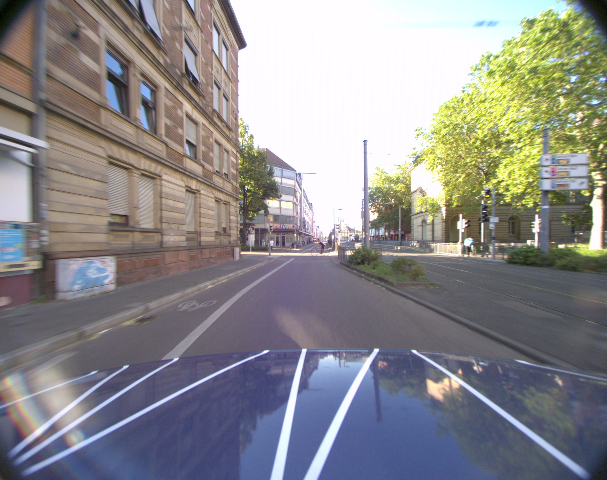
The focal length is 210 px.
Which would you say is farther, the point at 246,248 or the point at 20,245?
the point at 246,248

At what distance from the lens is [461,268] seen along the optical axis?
11.8 metres

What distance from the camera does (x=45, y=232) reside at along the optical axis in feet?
16.8

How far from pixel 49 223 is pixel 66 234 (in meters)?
0.39

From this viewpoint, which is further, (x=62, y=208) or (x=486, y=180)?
(x=486, y=180)

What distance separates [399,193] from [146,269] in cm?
4980

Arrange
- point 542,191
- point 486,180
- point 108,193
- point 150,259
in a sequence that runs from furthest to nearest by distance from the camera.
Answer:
point 486,180 > point 542,191 > point 150,259 > point 108,193

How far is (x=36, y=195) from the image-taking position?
4.92 metres

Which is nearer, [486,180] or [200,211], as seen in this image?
[200,211]

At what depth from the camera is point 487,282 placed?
8003mm

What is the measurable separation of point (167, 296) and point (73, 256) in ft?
8.33

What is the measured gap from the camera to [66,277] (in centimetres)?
512

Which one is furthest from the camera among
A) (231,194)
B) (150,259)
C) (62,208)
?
(231,194)

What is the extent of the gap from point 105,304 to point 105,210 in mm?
3274

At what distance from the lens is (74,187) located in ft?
18.9

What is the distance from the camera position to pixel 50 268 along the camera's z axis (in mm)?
5184

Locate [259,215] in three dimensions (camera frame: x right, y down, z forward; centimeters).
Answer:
(-873, -520, 4113)

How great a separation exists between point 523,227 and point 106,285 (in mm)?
45117

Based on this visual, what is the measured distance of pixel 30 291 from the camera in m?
4.85

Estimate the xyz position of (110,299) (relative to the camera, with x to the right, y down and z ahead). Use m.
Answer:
(-5.39, 1.58, 5.92)

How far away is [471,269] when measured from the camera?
11.4 meters

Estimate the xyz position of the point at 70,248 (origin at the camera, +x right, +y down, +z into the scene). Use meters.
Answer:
(-6.24, 0.15, 5.68)

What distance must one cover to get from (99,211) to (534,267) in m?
17.4
